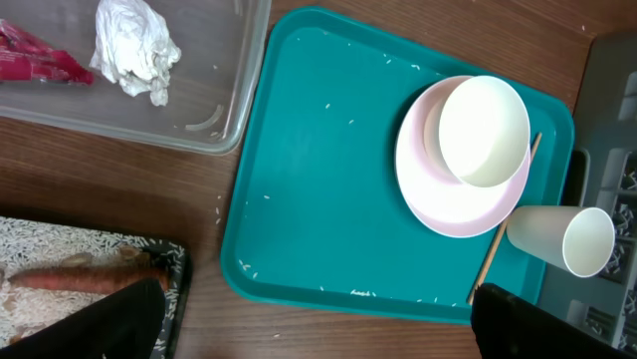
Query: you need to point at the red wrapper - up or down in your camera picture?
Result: up
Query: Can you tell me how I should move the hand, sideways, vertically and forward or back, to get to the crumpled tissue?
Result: left 147 mm; up 56 mm; forward 205 mm
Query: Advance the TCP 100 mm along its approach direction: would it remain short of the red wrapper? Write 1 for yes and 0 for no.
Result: 1
